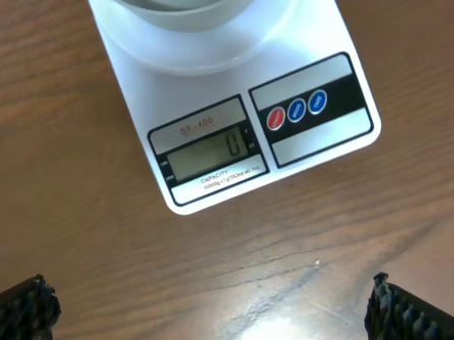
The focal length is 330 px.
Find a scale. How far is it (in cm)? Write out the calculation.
Pixel: (250, 103)
Edges: (129, 111), (347, 29)
Size in the image = sqrt((347 - 129)^2 + (111 - 29)^2) = 233 px
Real size ≈ 15.1 cm
Distance from the camera = focal length * real size / size in the image = 330 * 15.1 / 233 = 21.4 cm
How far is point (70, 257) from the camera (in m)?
0.25
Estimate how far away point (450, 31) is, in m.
0.23
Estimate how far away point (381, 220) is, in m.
0.23
